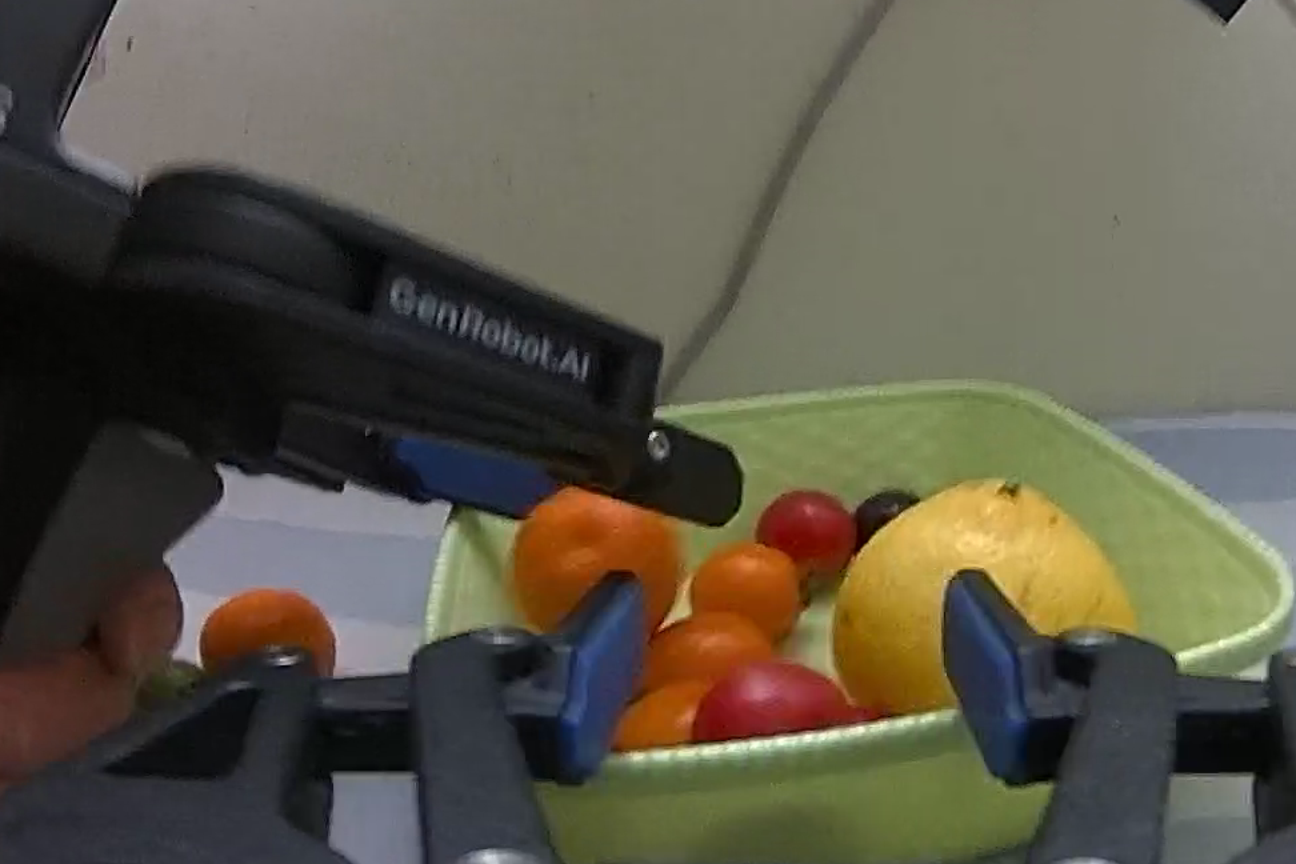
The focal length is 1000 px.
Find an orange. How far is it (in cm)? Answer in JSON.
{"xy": [580, 535], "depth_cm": 23.5}
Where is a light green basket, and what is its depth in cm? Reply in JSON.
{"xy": [891, 794], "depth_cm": 15.7}
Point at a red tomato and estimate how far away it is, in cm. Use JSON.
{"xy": [772, 698], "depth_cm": 17.1}
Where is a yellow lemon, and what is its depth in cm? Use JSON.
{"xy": [1016, 535], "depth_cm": 19.8}
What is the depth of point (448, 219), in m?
0.456
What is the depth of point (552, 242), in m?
0.453
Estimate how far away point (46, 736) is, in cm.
10.5
